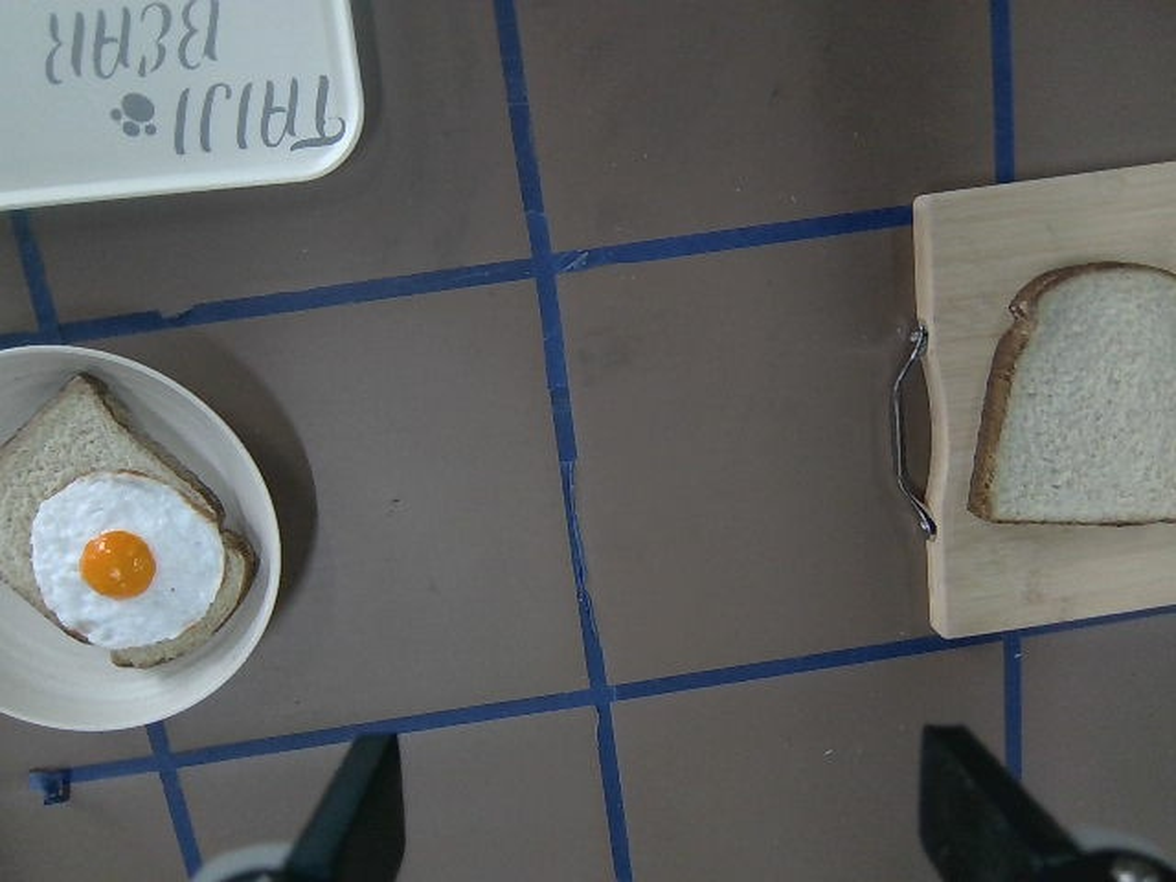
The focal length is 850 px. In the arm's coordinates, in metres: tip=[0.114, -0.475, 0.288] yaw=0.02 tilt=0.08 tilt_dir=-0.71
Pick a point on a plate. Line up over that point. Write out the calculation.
Plate: pixel (59, 680)
Where the gripper would land: (583, 461)
Offset right in the picture ≈ -0.280 m
Offset up in the picture ≈ -0.109 m
Picture right, in the arm's axes = (cos(yaw), sin(yaw)) = (cos(0.02), sin(0.02)) = (1.000, 0.020)
Picture up, in the arm's axes = (-sin(yaw), cos(yaw)) = (-0.020, 1.000)
Move = offset right · picture right + offset up · picture up = -0.280 · (1.000, 0.020) + (-0.109) · (-0.020, 1.000) = (-0.278, -0.115) m
Target = tip + move = (0.114, -0.475) + (-0.278, -0.115) = (-0.164, -0.590) m
Length of the move = √((-0.278)² + (-0.115)²) = 0.301 m
Lined up before the move (within 0.02 m)? 0.301 ≥ 0.02, so no
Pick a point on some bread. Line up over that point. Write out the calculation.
Bread: pixel (1075, 441)
Where the gripper would land: (583, 461)
Offset right in the picture ≈ 0.251 m
Offset up in the picture ≈ 0.008 m
Picture right, in the arm's axes = (cos(yaw), sin(yaw)) = (cos(0.02), sin(0.02)) = (1.000, 0.020)
Picture up, in the arm's axes = (-sin(yaw), cos(yaw)) = (-0.020, 1.000)
Move = offset right · picture right + offset up · picture up = 0.251 · (1.000, 0.020) + 0.008 · (-0.020, 1.000) = (0.251, 0.013) m
Target = tip + move = (0.114, -0.475) + (0.251, 0.013) = (0.365, -0.462) m
Length of the move = √(0.251² + 0.013²) = 0.251 m
Lined up before the move (within 0.02 m)? 0.251 ≥ 0.02, so no
